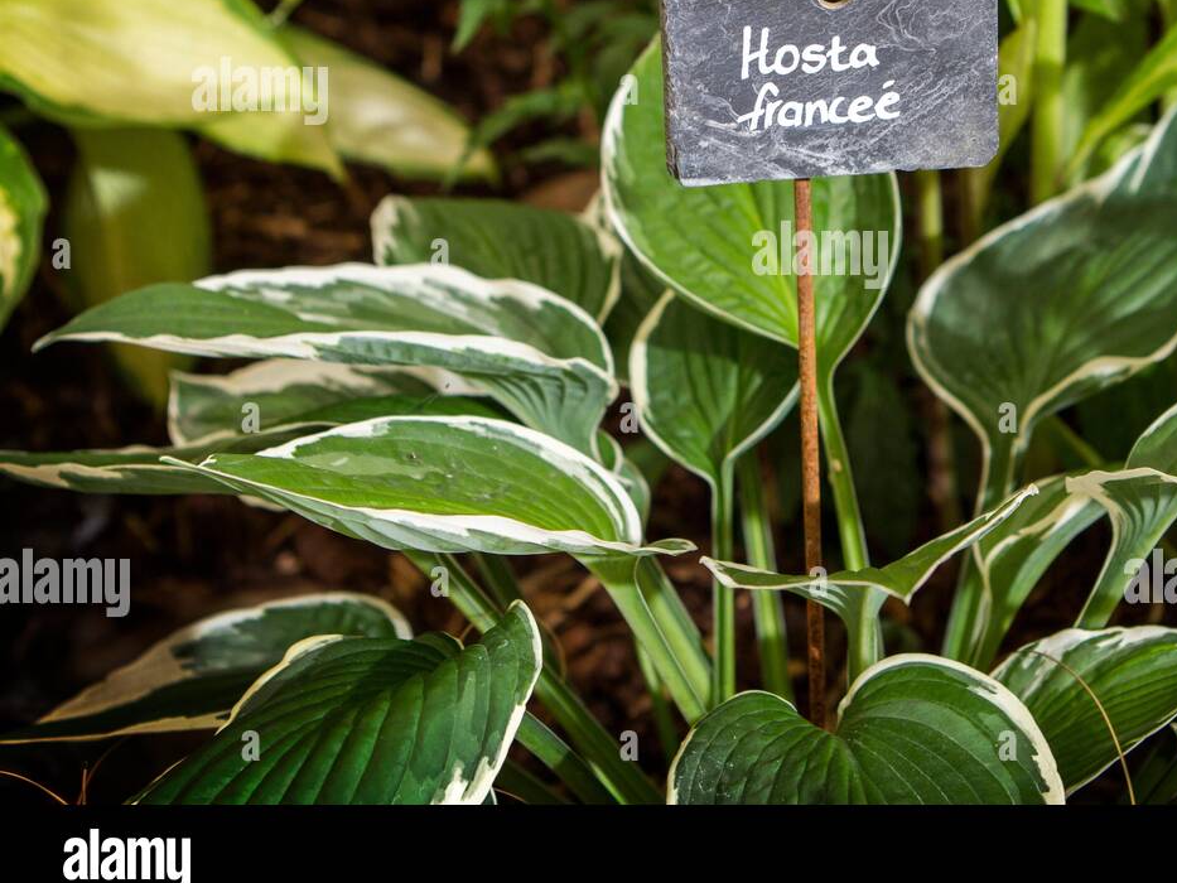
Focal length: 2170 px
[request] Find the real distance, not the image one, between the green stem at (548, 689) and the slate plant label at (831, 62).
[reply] 23.6 cm
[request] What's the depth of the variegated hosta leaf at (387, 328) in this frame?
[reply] 67.2 cm
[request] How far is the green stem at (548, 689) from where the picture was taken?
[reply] 70.8 cm
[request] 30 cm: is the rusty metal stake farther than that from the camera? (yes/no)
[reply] Yes
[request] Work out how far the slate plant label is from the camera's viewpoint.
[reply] 61.0 cm
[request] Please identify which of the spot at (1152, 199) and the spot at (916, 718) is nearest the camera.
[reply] The spot at (916, 718)
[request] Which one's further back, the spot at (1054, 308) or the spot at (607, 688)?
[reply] The spot at (607, 688)
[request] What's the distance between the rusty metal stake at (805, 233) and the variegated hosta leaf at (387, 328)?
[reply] 13.7 cm
